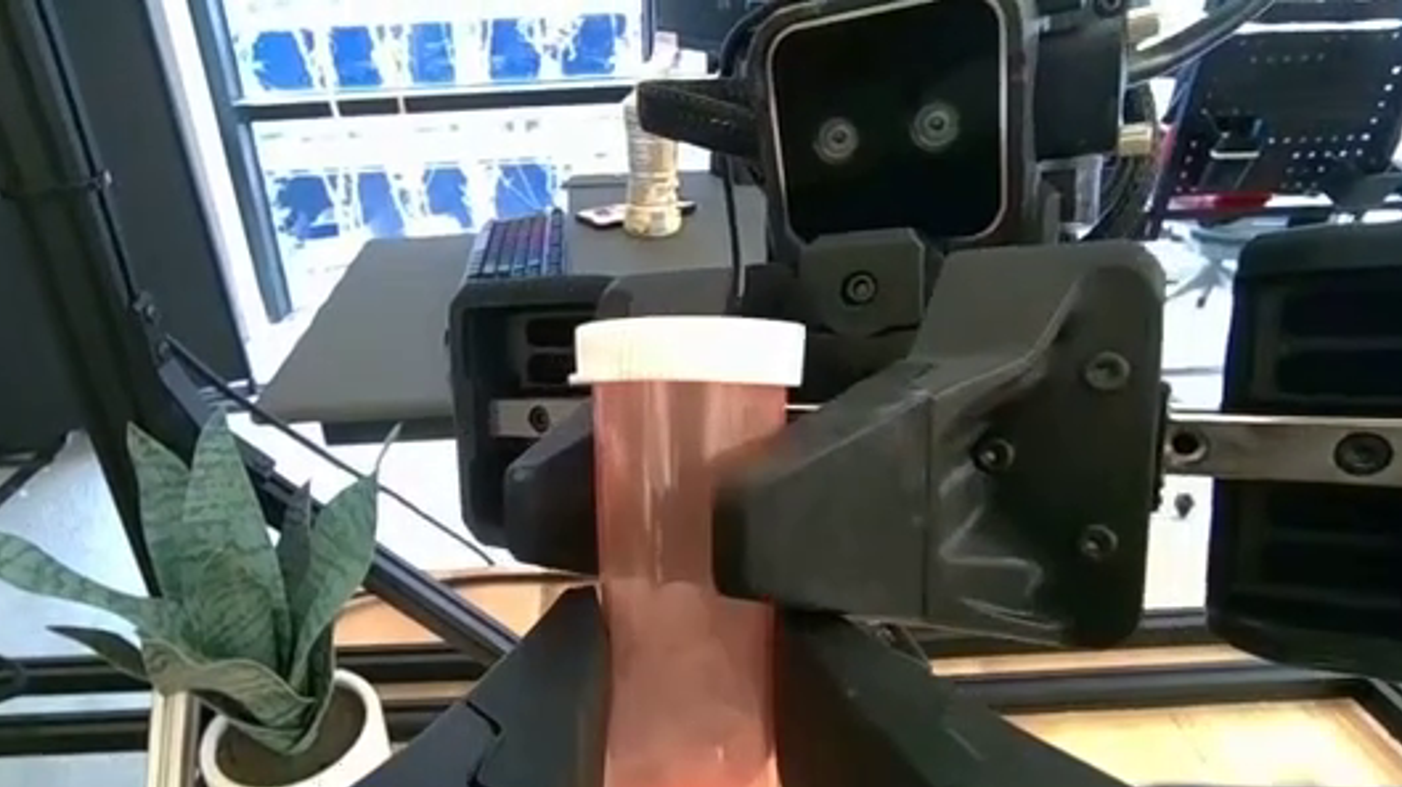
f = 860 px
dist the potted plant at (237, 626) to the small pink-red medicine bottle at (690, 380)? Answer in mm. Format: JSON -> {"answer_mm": 371}
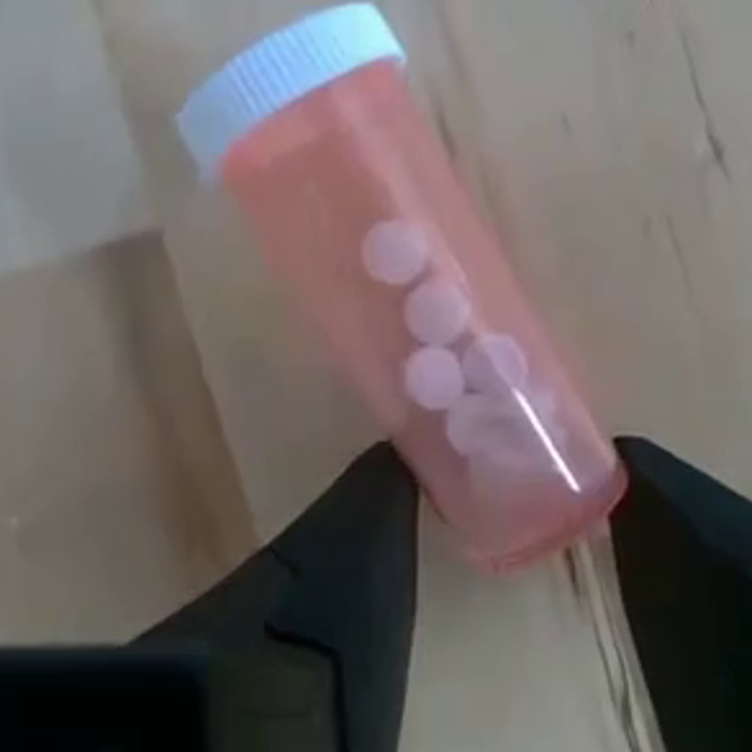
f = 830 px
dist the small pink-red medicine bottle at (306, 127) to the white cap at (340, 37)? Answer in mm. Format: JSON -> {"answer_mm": 10}
